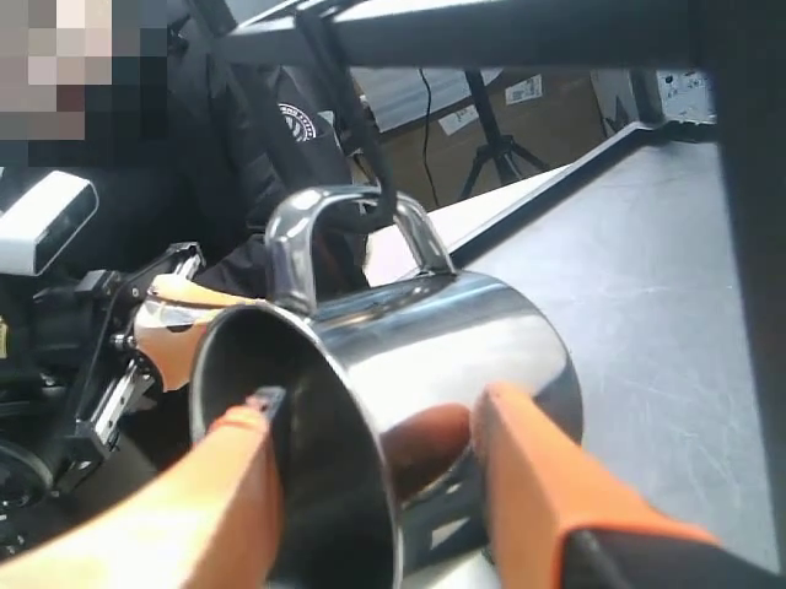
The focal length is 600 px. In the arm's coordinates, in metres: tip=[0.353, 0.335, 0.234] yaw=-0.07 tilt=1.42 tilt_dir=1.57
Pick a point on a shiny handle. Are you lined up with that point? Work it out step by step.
Shiny handle: at (290, 227)
Where the gripper would land if lowered vertically: (388, 430)
Offset right in the image ≈ -0.012 m
Offset up in the image ≈ 0.037 m
Image right, in the arm's axes = (cos(yaw), sin(yaw)) = (cos(-0.07), sin(-0.07)) = (0.998, -0.070)
Image up, in the arm's axes = (-sin(yaw), cos(yaw)) = (0.070, 0.998)
Move = offset right · image right + offset up · image up = -0.012 · (0.998, -0.070) + 0.037 · (0.070, 0.998) = (-0.009, 0.038) m
Goal = tip + move = (0.353, 0.335) + (-0.009, 0.038) = (0.344, 0.373) m
Length of the move = √((-0.009)² + 0.038²) = 0.039 m
Lined up (within 0.02 m)? 0.039 ≥ 0.02, so no
